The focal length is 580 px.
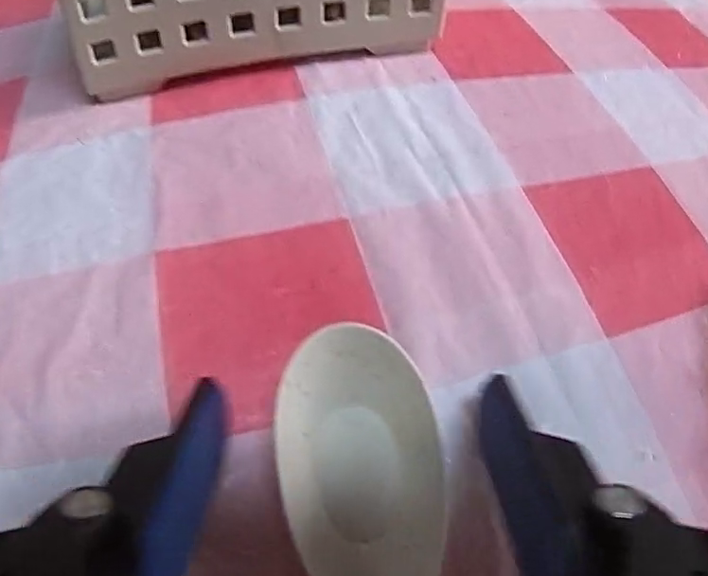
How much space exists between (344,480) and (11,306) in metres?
0.105

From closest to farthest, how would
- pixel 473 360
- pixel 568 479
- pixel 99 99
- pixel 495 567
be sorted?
pixel 568 479 → pixel 495 567 → pixel 473 360 → pixel 99 99

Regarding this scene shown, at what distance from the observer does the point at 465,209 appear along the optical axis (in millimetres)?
171

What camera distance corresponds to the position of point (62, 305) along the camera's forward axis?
14.6cm

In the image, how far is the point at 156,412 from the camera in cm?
13.1

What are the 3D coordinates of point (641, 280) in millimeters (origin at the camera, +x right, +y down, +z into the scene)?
(84, -1, 157)

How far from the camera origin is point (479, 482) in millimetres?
123

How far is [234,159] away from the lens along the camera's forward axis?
0.181 m

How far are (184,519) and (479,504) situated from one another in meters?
0.064

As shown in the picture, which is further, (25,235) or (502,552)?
(25,235)

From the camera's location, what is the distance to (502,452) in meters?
0.108

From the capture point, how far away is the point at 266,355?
14.1cm

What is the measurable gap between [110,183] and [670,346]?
0.175m

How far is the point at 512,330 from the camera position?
14.7 cm

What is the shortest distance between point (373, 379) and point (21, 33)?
250 mm

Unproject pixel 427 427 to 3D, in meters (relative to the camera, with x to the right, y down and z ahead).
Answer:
(0.014, 0.028, 0.113)

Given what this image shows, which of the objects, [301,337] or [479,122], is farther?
[479,122]

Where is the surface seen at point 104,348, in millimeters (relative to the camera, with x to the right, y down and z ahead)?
(-63, 16, 139)

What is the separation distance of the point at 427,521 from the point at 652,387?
0.233 feet

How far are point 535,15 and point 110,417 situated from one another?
0.813 ft

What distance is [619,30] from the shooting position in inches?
9.75

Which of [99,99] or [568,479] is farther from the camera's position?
[99,99]

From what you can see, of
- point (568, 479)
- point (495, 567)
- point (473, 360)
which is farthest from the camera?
point (473, 360)
